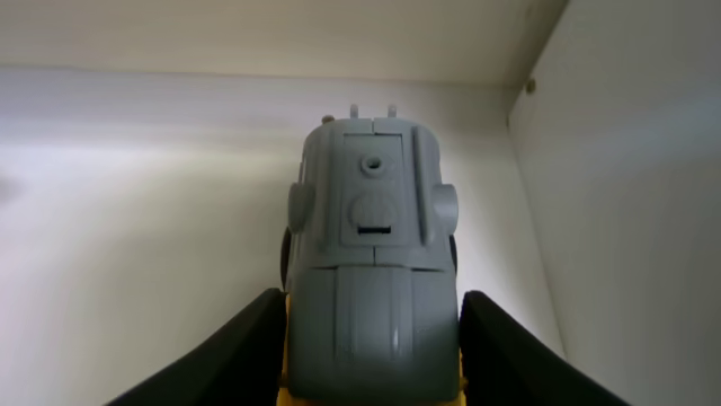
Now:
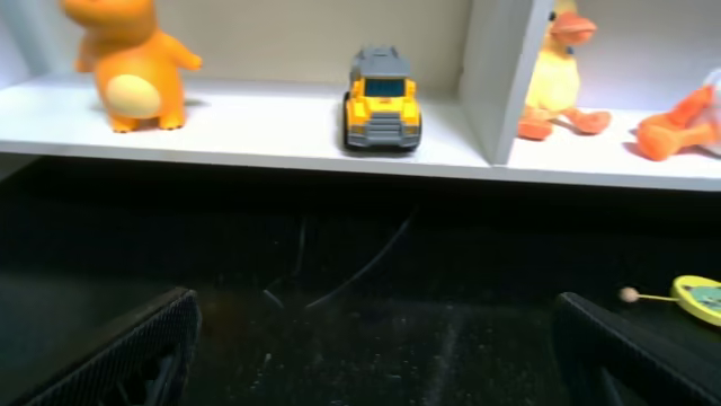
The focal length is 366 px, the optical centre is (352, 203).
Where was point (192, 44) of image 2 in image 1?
out of view
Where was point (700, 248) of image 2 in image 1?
out of view
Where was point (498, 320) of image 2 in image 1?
out of view
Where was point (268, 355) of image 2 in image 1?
out of view
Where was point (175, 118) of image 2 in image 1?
out of view
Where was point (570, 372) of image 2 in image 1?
on the gripper
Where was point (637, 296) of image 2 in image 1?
out of view
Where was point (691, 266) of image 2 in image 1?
out of view
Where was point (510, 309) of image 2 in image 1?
out of view
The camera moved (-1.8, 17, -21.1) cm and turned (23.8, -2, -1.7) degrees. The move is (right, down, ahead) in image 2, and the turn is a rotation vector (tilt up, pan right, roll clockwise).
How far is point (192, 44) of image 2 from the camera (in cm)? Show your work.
Same point in image 1: out of view, so can't triangulate
Depth by eye: about 44.7 cm
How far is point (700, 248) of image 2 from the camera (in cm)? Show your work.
Same point in image 1: out of view, so can't triangulate
Depth by eye: about 35.5 cm
